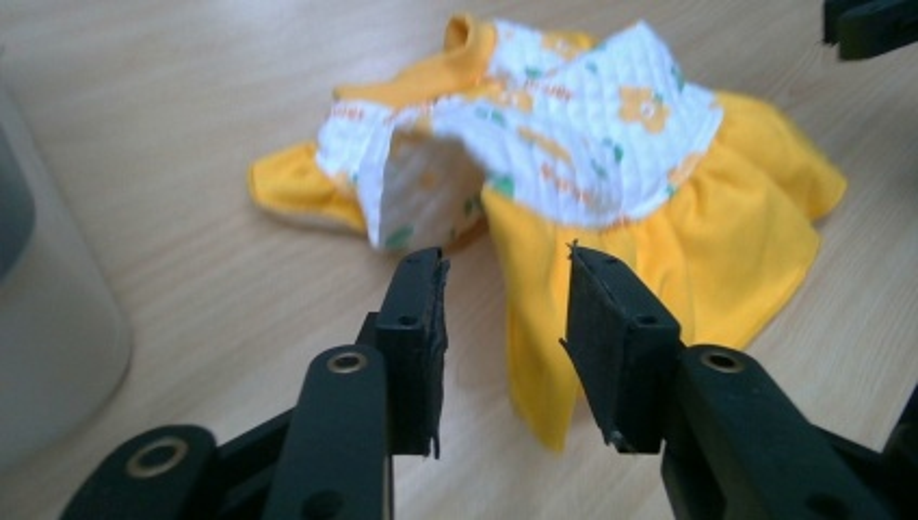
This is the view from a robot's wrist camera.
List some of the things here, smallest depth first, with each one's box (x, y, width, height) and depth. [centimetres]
white plastic container: [0, 89, 130, 383], 14.4 cm
yellow floral dress: [249, 15, 595, 433], 20.2 cm

